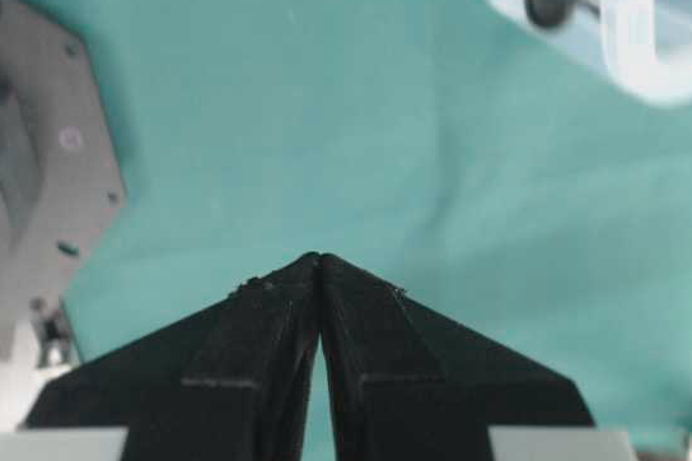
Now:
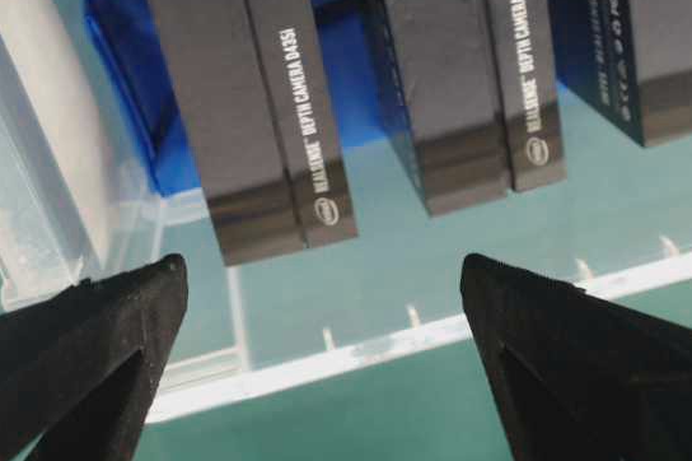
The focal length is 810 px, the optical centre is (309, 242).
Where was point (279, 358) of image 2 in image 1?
out of view
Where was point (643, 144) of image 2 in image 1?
out of view
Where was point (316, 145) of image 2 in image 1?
out of view
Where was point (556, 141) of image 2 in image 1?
out of view
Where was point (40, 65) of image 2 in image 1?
out of view
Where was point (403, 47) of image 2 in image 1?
out of view
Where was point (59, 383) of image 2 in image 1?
on the gripper
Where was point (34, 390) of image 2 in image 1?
on the gripper
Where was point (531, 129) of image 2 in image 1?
out of view
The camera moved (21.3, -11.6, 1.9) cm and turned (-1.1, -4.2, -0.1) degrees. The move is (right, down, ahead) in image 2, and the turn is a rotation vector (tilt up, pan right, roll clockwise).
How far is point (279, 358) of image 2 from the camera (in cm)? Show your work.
Same point in image 1: out of view, so can't triangulate
Estimated depth ~ 28.2 cm
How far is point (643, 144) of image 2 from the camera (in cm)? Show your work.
Same point in image 1: out of view, so can't triangulate
Estimated depth ~ 31.2 cm
